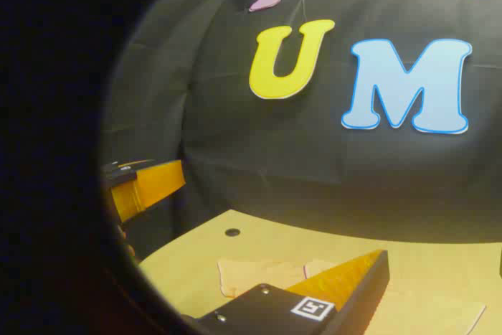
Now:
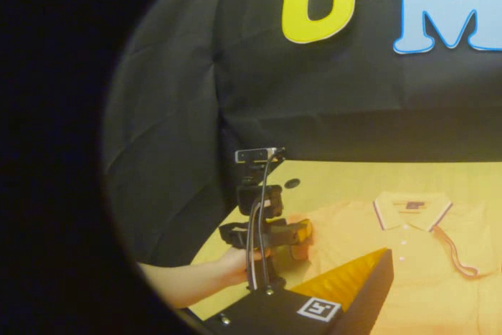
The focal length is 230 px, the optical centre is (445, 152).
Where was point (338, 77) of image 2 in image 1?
[287, 140]
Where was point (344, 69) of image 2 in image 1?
[294, 134]
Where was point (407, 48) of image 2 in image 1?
[353, 123]
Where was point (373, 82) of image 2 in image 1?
[317, 152]
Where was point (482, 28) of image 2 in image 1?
[428, 108]
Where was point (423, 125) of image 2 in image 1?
[359, 202]
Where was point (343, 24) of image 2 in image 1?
[301, 87]
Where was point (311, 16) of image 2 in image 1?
[276, 71]
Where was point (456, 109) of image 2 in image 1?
[393, 189]
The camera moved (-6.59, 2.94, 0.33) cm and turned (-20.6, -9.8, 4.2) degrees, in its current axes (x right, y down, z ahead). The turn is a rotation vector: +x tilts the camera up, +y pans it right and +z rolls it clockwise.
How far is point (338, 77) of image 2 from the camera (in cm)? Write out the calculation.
In image 1: (287, 140)
Lens distortion: too large to triangulate
Depth by eye ≈ 59.3 cm
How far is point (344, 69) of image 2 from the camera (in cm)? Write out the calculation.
In image 1: (294, 134)
Lens distortion: too large to triangulate
Depth by eye ≈ 58.3 cm
